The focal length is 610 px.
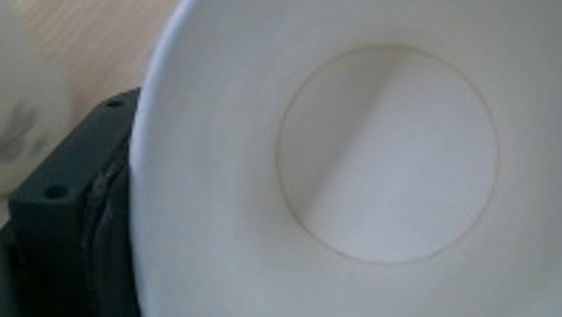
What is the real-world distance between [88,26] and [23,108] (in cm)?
5.8

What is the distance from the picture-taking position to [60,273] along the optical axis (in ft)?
0.238

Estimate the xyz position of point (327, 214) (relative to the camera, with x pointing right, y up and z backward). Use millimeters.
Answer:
(10, -12, -129)

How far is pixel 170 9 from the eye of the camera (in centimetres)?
20.3

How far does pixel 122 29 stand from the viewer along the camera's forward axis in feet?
0.662

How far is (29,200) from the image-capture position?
0.070 meters

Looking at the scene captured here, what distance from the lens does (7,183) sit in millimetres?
177

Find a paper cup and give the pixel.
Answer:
(411, 189)

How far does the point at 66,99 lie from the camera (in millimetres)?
190

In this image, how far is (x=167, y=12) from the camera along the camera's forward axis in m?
0.203

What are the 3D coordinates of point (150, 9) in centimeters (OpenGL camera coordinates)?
(-4.3, 5.0, -20.3)

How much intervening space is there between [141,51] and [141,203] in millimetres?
129

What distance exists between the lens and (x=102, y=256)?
0.243ft
